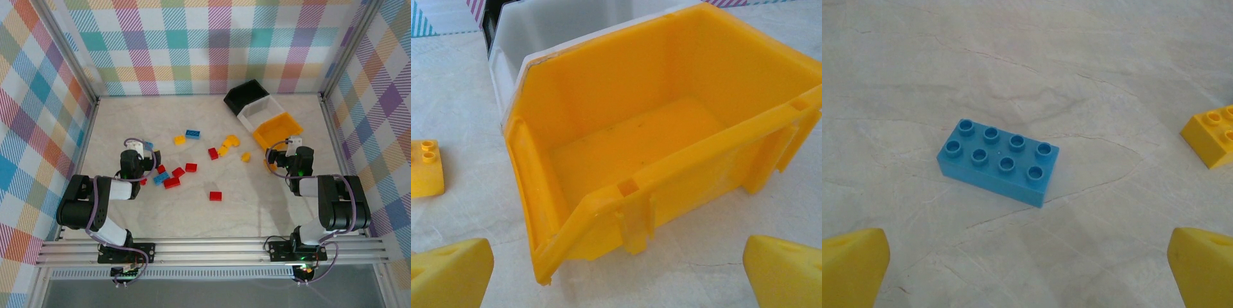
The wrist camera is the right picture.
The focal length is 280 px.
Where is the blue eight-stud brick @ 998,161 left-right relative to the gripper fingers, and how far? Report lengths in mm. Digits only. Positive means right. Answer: -15
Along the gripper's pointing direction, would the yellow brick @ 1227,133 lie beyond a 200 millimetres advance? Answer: no
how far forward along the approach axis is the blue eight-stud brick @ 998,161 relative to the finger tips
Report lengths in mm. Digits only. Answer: 64
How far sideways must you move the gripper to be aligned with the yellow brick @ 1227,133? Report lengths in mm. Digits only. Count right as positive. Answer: 122
